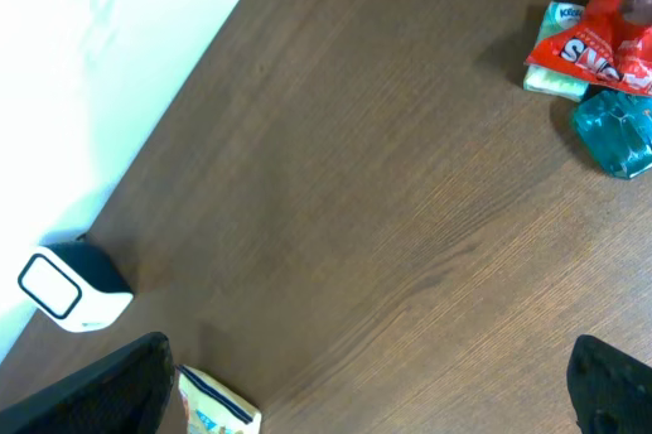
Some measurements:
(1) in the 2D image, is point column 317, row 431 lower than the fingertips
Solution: Yes
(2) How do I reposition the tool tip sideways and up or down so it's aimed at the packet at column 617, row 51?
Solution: Right: 19.4 centimeters, up: 4.9 centimeters
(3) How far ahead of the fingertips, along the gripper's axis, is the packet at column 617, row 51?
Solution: 27.0 centimeters
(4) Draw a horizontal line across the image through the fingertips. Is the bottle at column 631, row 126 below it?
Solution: No
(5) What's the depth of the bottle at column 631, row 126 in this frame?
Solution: 33.0 centimeters
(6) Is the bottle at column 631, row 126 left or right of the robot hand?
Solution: Right
